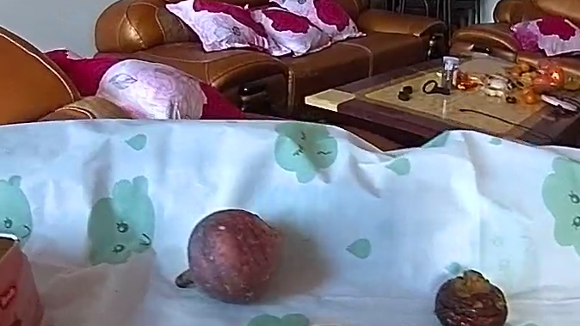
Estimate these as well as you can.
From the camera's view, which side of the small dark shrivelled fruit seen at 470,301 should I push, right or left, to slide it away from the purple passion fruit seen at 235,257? Left
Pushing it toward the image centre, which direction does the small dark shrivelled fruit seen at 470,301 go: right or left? Left
